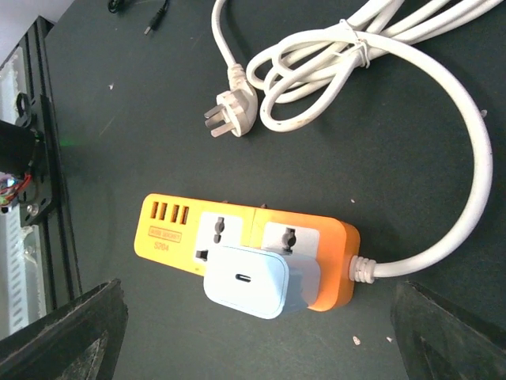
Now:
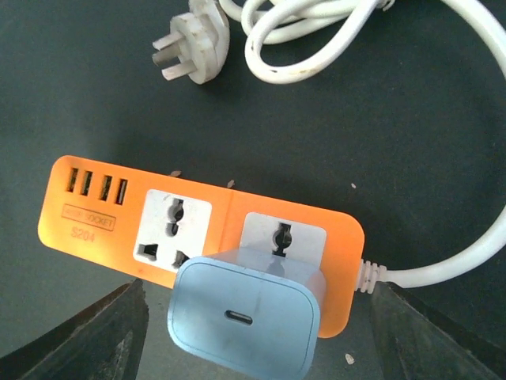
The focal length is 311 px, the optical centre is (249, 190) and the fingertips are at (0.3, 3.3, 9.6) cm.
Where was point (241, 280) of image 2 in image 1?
[245, 254]
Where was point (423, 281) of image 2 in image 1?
[405, 269]
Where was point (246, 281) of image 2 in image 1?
[248, 255]
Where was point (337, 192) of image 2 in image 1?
[340, 207]
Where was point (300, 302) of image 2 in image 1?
[278, 265]
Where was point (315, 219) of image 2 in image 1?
[311, 224]
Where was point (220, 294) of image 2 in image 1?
[233, 264]
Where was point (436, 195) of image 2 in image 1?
[417, 203]
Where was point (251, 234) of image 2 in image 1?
[268, 238]
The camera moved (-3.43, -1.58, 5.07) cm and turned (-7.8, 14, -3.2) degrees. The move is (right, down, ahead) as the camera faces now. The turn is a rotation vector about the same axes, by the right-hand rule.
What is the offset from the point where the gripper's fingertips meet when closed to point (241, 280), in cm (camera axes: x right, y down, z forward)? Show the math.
Match in image 1: (245, 254)
Lens distortion: small
Without the rotation = (245, 254) rotated by (7.8, -14, 3.2) degrees = (165, 210)
Disparity in x = 165 − 241 = -76 px
Pixels from centre = 165 − 249 = -84 px
Depth = (focal length × move right − pixels from centre × move ahead) / disparity = (311 × (-3.43) − (-84) × 5.07) / (-76) = (-1066.73 − (-425.88)) / (-76) = -640.85 / (-76) = 8.4 cm
Right of the camera = (x − centre x) × depth / focal length = (241 − 249) × 8.4 / 311 = -0.2 cm
Down from the camera = (y − centre y) × depth / focal length = (280 − 190) × 8.4 / 311 = 2.4 cm
Offset = (right, down, depth) − fingertips = (-0.2, 2.4, 8.4) − (0.3, 3.3, 9.6) = (-0.5, -0.9, -1.2) cm
Between the fingers? maybe
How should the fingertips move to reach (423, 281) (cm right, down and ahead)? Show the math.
Match in image 1: (405, 269)
Lens distortion: small
Without the rotation = (405, 269) rotated by (7.8, -14, 3.2) degrees = (313, 226)
Disparity in x = 313 − 423 = -110 px
Pixels from centre = 313 − 249 = 64 px
Depth = (focal length × move right − pixels from centre × move ahead) / disparity = (311 × (-3.43) − 64 × 5.07) / (-110) = (-1066.73 − 324.48) / (-110) = -1391.21 / (-110) = 12.6 cm
Right of the camera = (x − centre x) × depth / focal length = (423 − 249) × 12.6 / 311 = 7.0 cm
Down from the camera = (y − centre y) × depth / focal length = (281 − 190) × 12.6 / 311 = 3.7 cm
Offset = (right, down, depth) − fingertips = (7.0, 3.7, 12.6) − (0.3, 3.3, 9.6) = (6.7, 0.4, 3.0) cm
Between the fingers? no
